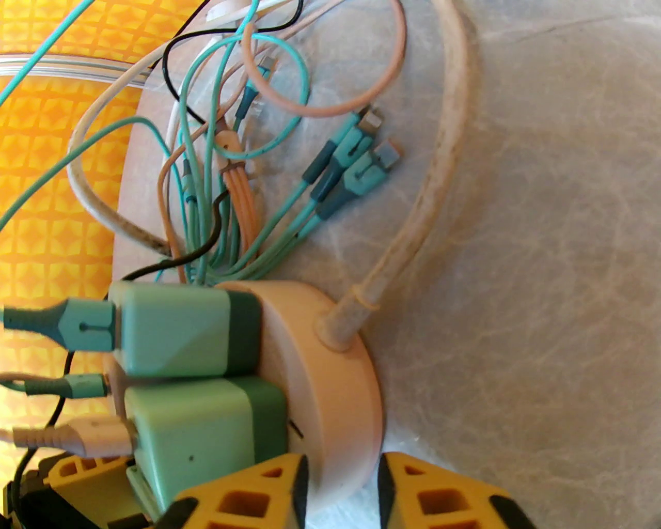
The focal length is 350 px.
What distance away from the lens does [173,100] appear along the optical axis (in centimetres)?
29.9

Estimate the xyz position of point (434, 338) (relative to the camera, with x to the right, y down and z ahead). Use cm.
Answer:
(3.0, 1.6, 9.9)

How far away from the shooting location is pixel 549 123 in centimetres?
7.2

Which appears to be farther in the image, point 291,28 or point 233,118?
point 233,118

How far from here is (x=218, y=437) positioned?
0.08 m

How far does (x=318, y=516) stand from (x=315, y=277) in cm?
11.1

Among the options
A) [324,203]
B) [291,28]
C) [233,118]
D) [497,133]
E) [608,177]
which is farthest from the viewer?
[233,118]

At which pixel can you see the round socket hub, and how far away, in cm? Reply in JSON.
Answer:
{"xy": [330, 372], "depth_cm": 10.0}

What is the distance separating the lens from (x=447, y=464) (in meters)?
0.09

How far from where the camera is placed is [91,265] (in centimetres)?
50.4

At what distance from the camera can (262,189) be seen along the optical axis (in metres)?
0.16

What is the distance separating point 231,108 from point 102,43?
48.4 cm

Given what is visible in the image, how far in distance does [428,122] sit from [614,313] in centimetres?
8.0

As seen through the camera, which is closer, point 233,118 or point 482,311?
point 482,311

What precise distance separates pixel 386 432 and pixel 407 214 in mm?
73

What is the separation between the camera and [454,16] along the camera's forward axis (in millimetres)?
88

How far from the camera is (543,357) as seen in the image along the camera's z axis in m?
0.07

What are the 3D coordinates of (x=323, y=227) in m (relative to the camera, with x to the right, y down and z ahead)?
(-0.003, -0.022, 0.133)
